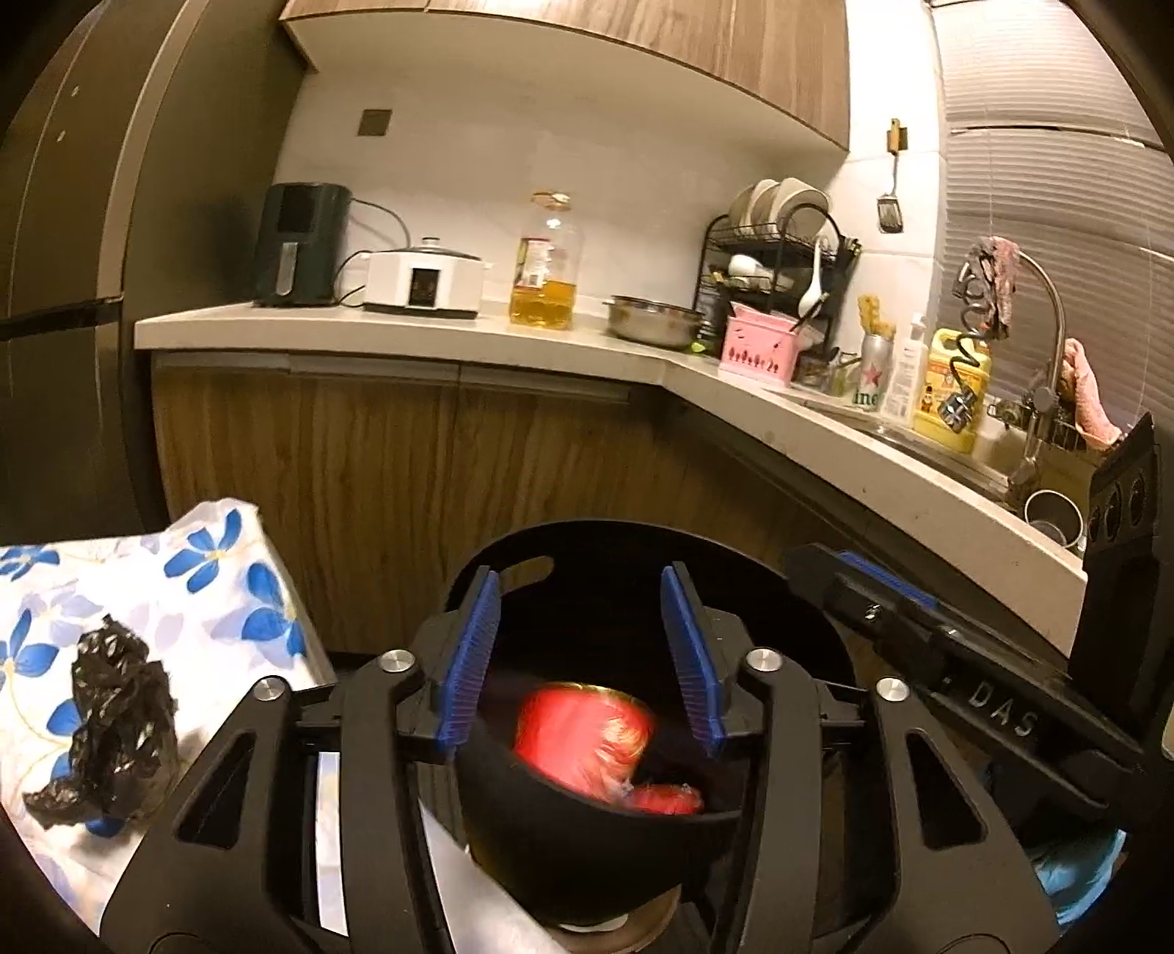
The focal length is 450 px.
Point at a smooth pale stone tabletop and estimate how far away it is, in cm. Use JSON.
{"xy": [469, 334], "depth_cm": 65.3}
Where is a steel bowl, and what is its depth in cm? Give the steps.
Position in the image: (653, 320)
Edges: (608, 315), (696, 332)
Apparent size = √((696 - 608)² + (332 - 315)²) = 90 px
Real size ≈ 23.1 cm
Depth = focal length × real size / apparent size = 450 × 23.1 / 90 = 115.5 cm
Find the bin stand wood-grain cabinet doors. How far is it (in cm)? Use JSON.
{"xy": [412, 471], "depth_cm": 72.0}
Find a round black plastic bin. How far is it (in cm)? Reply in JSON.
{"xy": [587, 830], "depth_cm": 11.8}
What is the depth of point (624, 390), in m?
0.770
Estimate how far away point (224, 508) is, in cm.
33.5
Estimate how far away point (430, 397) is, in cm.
68.6
